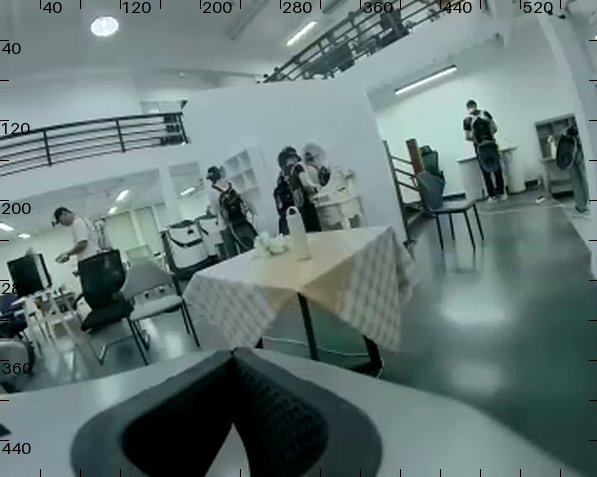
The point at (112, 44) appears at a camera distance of 3.6 metres.
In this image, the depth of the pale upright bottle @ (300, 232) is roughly 1.0 metres.
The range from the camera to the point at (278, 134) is 3.6 metres.
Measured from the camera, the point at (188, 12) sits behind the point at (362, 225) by 0.8 metres.
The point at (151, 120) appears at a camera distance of 4.7 metres.
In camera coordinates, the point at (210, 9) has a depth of 4.3 metres.
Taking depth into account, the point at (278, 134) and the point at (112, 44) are 4.3 metres apart.
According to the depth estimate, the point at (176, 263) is 4.3 metres from the camera.
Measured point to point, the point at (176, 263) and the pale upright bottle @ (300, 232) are 4.0 metres apart.
